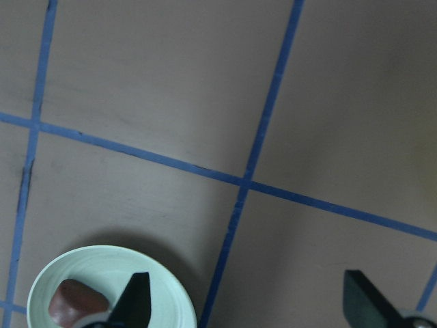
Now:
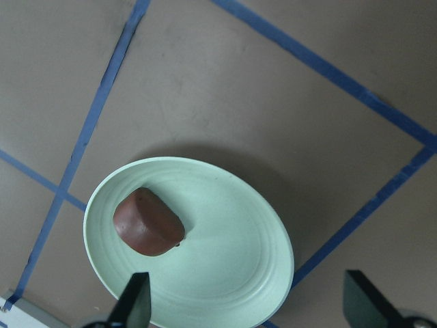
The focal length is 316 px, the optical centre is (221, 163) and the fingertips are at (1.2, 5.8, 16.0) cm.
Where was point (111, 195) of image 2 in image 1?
[46, 293]
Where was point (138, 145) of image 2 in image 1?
[55, 248]
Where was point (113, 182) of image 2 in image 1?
[43, 282]
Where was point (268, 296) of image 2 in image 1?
out of view
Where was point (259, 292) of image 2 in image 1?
out of view
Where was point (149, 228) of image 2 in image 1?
[77, 309]
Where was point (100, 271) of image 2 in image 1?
out of view
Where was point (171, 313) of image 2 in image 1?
out of view
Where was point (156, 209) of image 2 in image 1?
[80, 292]
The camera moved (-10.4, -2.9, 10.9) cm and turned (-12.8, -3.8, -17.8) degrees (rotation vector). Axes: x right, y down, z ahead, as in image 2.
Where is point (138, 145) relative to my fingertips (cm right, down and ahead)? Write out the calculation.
In image 1: (55, 248)
Lens distortion: small
With the camera's turn undone = (55, 248) rotated by (12.8, 3.8, 17.8) degrees = (77, 127)
Disparity in x = 77 − 138 = -61 px
Pixels from centre = 77 − 221 = -144 px
Depth = (focal length × move right − pixels from centre × move ahead) / disparity = (316 × (-10.4) − (-144) × 10.9) / (-61) = (-3286.4 − (-1569.6)) / (-61) = -1716.8 / (-61) = 28.1 cm
Right of the camera = (x − centre x) × depth / focal length = (138 − 221) × 28.1 / 316 = -7.4 cm
Down from the camera = (y − centre y) × depth / focal length = (145 − 163) × 28.1 / 316 = -1.6 cm
Offset = (right, down, depth) − fingertips = (-7.4, -1.6, 28.1) − (1.2, 5.8, 16.0) = (-8.6, -7.4, 12.1) cm
Between the fingers? no
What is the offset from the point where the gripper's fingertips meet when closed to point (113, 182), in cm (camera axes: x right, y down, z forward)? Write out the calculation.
In image 1: (43, 282)
Lens distortion: small
With the camera's turn undone = (43, 282) rotated by (12.8, 3.8, 17.8) degrees = (60, 153)
Disparity in x = 60 − 113 = -53 px
Pixels from centre = 60 − 221 = -161 px
Depth = (focal length × move right − pixels from centre × move ahead) / disparity = (316 × (-10.4) − (-161) × 10.9) / (-53) = (-3286.4 − (-1754.9)) / (-53) = -1531.5 / (-53) = 28.9 cm
Right of the camera = (x − centre x) × depth / focal length = (113 − 221) × 28.9 / 316 = -9.9 cm
Down from the camera = (y − centre y) × depth / focal length = (182 − 163) × 28.9 / 316 = 1.7 cm
Offset = (right, down, depth) − fingertips = (-9.9, 1.7, 28.9) − (1.2, 5.8, 16.0) = (-11.1, -4.1, 12.9) cm
Between the fingers? no
